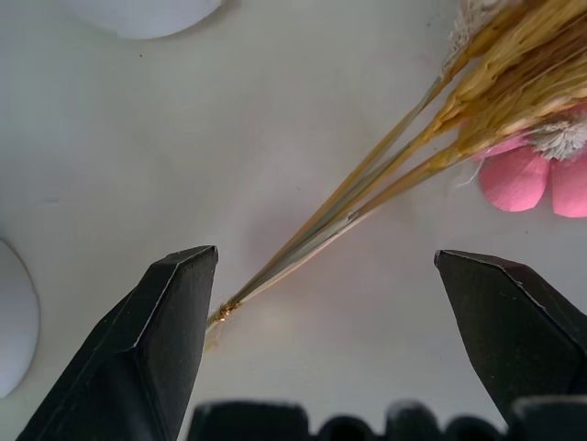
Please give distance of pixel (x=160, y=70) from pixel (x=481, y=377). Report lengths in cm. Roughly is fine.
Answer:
About 14 centimetres
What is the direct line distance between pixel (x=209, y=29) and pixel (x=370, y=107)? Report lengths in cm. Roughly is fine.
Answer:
About 7 centimetres
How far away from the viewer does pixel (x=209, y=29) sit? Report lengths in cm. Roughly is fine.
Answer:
About 14 centimetres
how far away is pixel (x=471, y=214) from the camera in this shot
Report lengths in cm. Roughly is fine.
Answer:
About 12 centimetres
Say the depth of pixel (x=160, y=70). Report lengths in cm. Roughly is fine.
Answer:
About 14 centimetres
